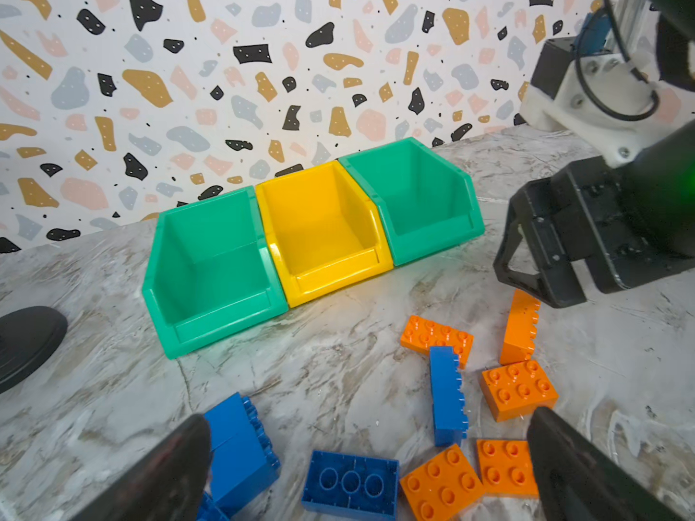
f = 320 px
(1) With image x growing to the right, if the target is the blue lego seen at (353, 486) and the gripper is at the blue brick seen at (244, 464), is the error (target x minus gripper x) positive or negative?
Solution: positive
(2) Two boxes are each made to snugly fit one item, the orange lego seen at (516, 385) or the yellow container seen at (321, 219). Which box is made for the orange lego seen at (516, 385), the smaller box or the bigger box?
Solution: the smaller box
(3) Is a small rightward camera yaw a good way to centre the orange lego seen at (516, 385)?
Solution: yes
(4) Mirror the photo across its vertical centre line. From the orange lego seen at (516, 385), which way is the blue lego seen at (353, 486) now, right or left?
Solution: right
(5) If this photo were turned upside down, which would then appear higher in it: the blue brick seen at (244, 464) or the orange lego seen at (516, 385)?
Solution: the blue brick
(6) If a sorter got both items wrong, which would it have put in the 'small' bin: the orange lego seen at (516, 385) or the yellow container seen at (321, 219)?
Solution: the yellow container
